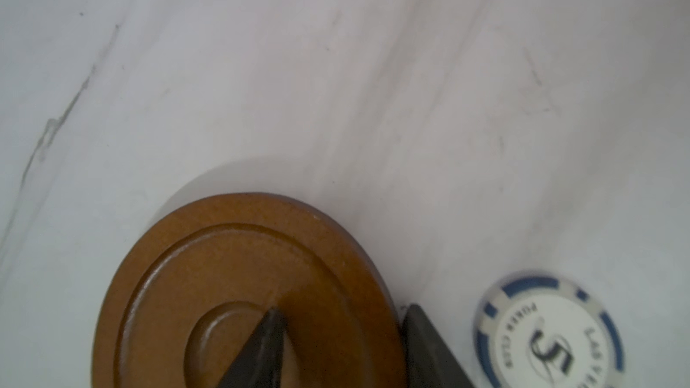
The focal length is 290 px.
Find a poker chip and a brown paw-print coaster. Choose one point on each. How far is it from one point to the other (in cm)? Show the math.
Poker chip: at (549, 347), depth ≈ 9.0 cm
Brown paw-print coaster: at (243, 253), depth ≈ 9.4 cm
Gap across the image ≈ 9.9 cm
Depth gap = 9.4 - 9.0 = 0.4 cm
Total distance = √(gap across the image² + depth gap²) = √(9.9² + 0.4²) = 9.9 cm
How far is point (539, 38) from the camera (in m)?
0.099
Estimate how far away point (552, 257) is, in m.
0.092
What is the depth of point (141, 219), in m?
0.115
